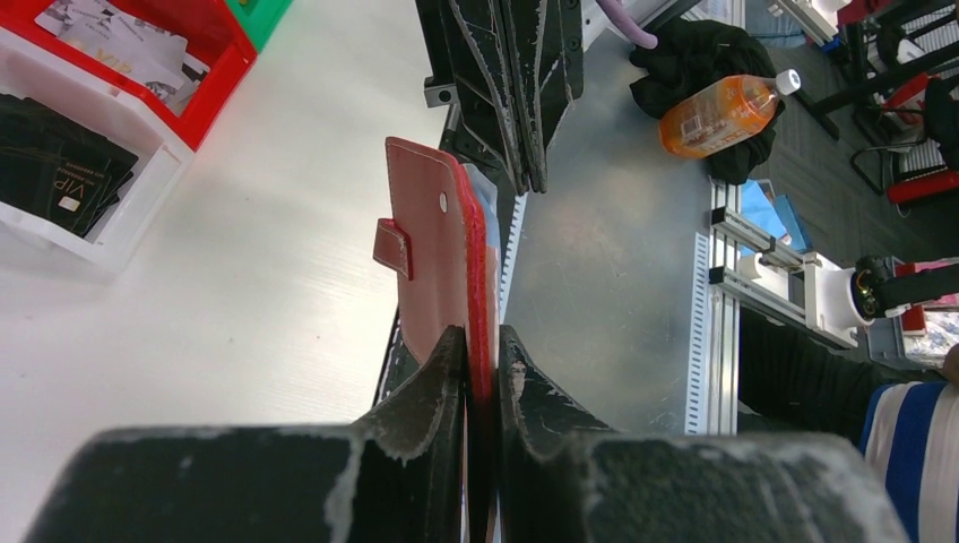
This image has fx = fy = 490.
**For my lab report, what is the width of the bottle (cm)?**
9.8

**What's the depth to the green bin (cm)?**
45.9

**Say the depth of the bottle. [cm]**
71.5

